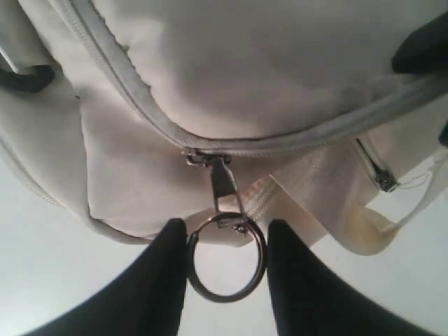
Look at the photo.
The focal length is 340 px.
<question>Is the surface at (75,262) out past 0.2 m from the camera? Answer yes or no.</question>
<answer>Yes.</answer>
